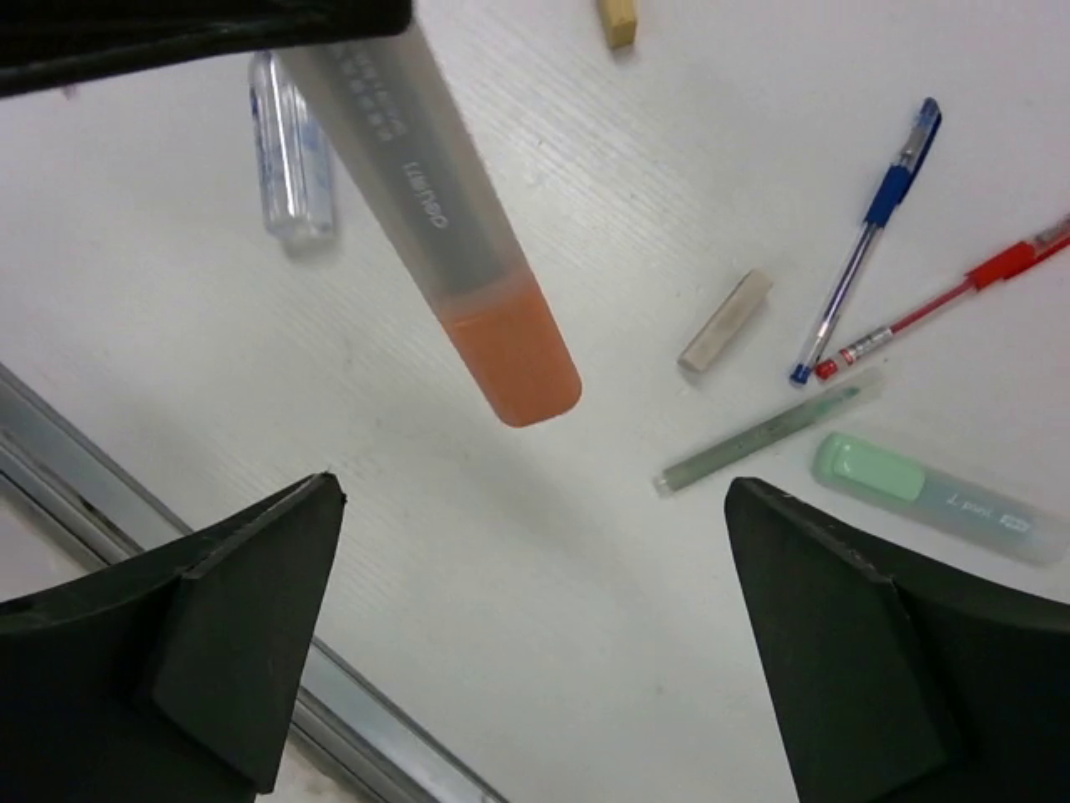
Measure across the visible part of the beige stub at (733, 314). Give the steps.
Real size ≈ 5.6 cm
Edges: (688, 371), (765, 276)
Apparent size = √((765 - 688)² + (371 - 276)²) = 122 px
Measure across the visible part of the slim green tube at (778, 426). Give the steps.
Real size ≈ 11.6 cm
Edges: (654, 487), (869, 383)
Apparent size = √((869 - 654)² + (487 - 383)²) = 239 px
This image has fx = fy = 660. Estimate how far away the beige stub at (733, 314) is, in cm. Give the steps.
Distance = focal length × real size / apparent size = 660 × 5.6 / 122 = 30.3 cm
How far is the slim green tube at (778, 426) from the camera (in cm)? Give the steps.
Distance = focal length × real size / apparent size = 660 × 11.6 / 239 = 32.0 cm
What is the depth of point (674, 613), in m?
0.32
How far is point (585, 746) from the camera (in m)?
0.33
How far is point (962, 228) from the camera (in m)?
0.31
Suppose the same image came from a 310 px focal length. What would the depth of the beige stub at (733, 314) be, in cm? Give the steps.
Distance = focal length × real size / apparent size = 310 × 5.6 / 122 = 14.2 cm
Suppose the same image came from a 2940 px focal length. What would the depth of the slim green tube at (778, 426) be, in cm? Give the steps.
Distance = focal length × real size / apparent size = 2940 × 11.6 / 239 = 142.7 cm
